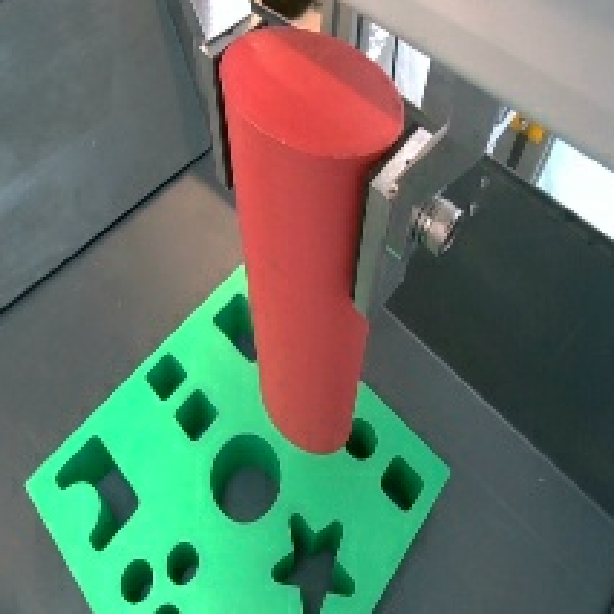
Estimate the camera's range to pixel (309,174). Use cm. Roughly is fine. Looks like 11 centimetres.
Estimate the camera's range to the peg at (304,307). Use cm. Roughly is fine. Looks like 15 centimetres.
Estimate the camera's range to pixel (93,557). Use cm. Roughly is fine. Looks like 30 centimetres.
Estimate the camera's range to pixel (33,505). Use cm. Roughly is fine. Looks like 36 centimetres.
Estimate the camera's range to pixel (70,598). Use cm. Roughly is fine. Looks like 33 centimetres.
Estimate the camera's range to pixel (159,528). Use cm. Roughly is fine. Looks like 31 centimetres.
